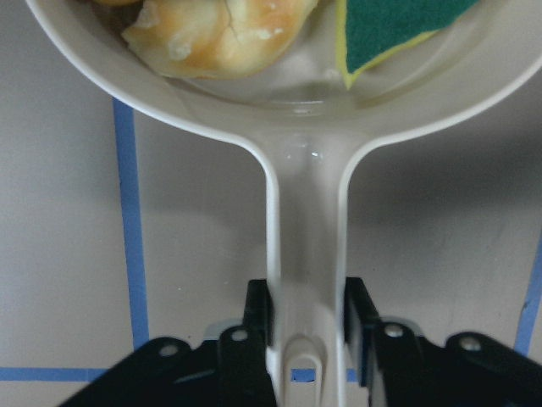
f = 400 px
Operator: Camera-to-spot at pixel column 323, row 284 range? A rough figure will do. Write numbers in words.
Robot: Sixteen centimetres
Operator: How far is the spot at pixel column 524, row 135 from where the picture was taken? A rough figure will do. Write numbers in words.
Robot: Twenty-one centimetres
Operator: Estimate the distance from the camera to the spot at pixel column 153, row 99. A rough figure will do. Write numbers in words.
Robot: Fifteen centimetres
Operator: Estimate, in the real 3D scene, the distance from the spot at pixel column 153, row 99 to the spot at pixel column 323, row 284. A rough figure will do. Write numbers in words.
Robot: Ten centimetres
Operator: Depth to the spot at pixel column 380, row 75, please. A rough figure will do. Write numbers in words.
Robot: Nineteen centimetres
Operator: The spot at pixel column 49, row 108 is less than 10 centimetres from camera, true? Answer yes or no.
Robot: No
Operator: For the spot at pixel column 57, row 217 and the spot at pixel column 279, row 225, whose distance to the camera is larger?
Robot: The spot at pixel column 57, row 217
